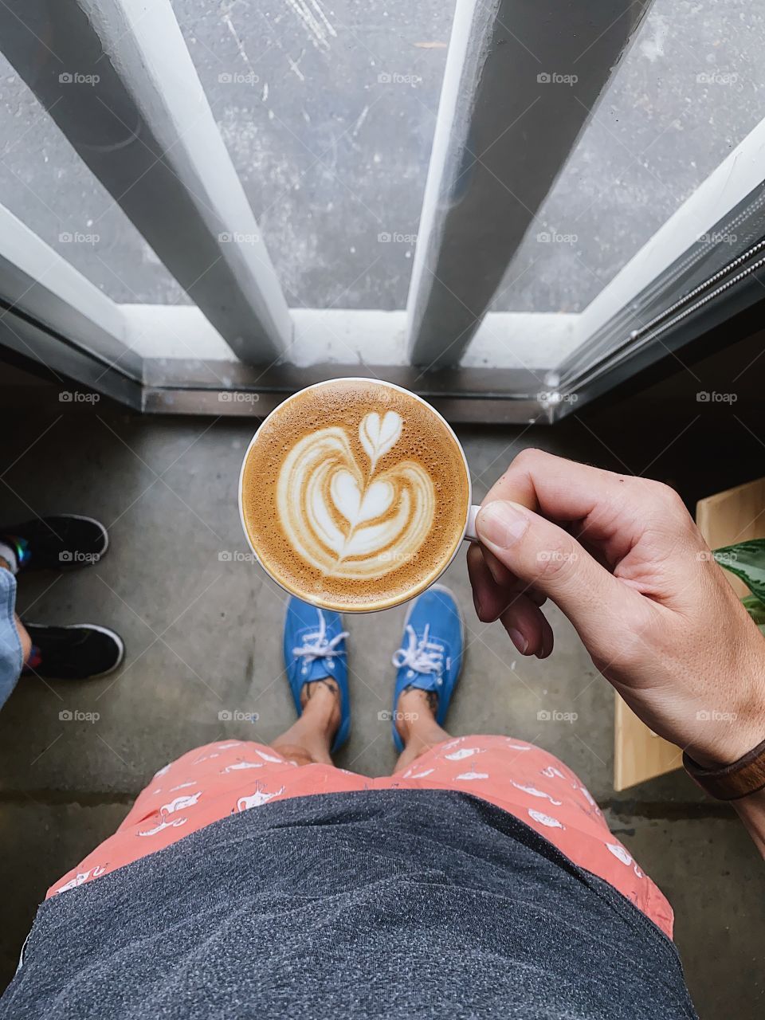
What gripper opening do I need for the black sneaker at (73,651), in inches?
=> 3.6 in
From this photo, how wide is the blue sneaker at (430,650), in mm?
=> 98 mm
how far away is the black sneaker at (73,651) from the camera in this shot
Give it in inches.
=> 45.5 in
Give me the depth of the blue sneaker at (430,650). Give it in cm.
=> 114.1 cm
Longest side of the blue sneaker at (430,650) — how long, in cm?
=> 27.8 cm
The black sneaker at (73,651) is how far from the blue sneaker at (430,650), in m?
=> 0.582 m
